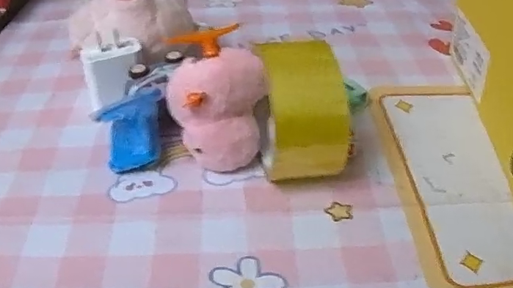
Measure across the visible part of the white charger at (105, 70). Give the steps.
Real size ~ 4.0 cm
Edges: (83, 75), (136, 64)
Apparent size = sqrt((136 - 83)**2 + (75 - 64)**2) = 54 px
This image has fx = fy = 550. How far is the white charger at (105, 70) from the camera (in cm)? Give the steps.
Distance from the camera = focal length * real size / apparent size = 550 * 4.0 / 54 = 40.7 cm
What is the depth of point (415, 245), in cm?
29.7
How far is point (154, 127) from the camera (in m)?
0.363
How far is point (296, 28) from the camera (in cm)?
51.6
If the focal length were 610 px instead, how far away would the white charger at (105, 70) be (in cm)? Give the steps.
Distance from the camera = focal length * real size / apparent size = 610 * 4.0 / 54 = 45.2 cm
